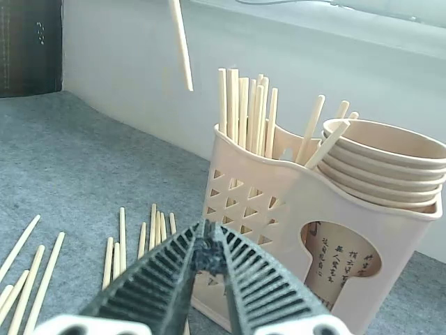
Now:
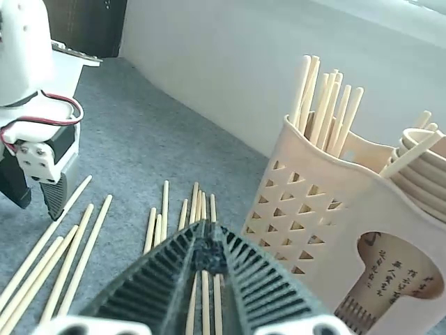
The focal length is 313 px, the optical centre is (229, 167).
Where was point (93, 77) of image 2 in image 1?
[36, 115]
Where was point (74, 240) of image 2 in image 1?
[26, 286]
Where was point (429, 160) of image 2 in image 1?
[343, 145]
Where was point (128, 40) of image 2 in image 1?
[69, 73]
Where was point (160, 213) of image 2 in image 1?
[118, 242]
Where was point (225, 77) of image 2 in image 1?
[171, 96]
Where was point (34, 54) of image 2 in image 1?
out of view
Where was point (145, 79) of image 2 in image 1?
[93, 109]
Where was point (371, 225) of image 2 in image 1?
[309, 215]
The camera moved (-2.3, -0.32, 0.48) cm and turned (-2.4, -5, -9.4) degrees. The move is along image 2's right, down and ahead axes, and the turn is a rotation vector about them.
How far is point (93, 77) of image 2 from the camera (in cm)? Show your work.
Match in image 1: (36, 115)
Lens distortion: small
Corrected for the turn = (36, 115) rotated by (2.4, 5, 9.4) degrees = (82, 77)
Shift in x = 82 - 93 = -11 px
Pixels from centre = 82 - 229 = -147 px
Depth = (focal length * move right - pixels from centre * move ahead) / shift = (313 * (-2.3) - (-147) * 0.48) / (-11) = (-719.9 - (-70.56)) / (-11) = -649.34 / (-11) = 59.0 cm
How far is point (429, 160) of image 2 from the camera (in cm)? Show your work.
Match in image 1: (343, 145)
Lens distortion: small
Corrected for the turn = (343, 145) rotated by (2.4, 5, 9.4) degrees = (379, 153)
Shift in x = 379 - 429 = -50 px
Pixels from centre = 379 - 229 = 150 px
Depth = (focal length * move right - pixels from centre * move ahead) / shift = (313 * (-2.3) - 150 * 0.48) / (-50) = (-719.9 - 72) / (-50) = -791.9 / (-50) = 15.8 cm
